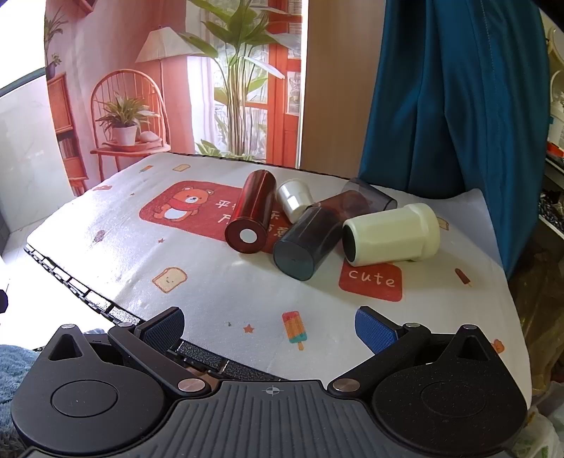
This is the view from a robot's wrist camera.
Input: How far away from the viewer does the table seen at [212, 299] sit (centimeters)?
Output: 32.9 centimeters
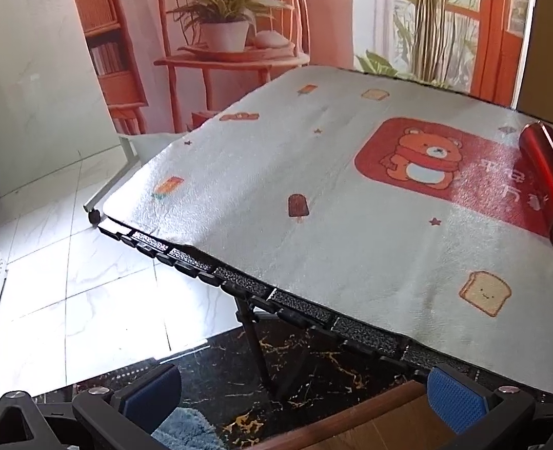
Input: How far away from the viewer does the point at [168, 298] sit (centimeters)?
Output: 97.4 centimeters
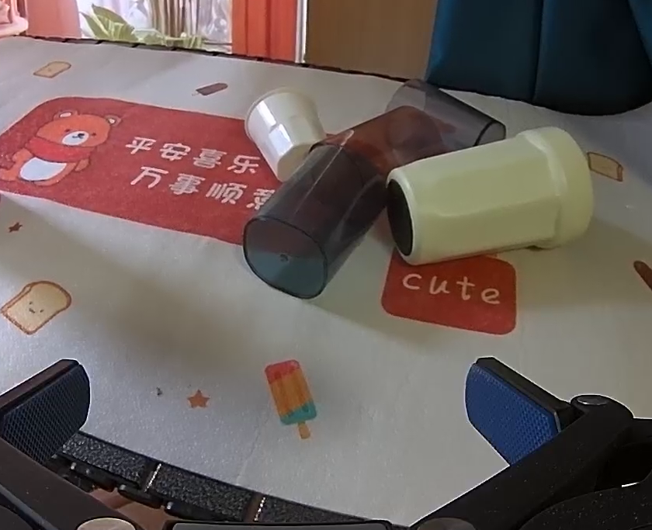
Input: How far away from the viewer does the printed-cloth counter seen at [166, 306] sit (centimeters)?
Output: 37.4 centimeters
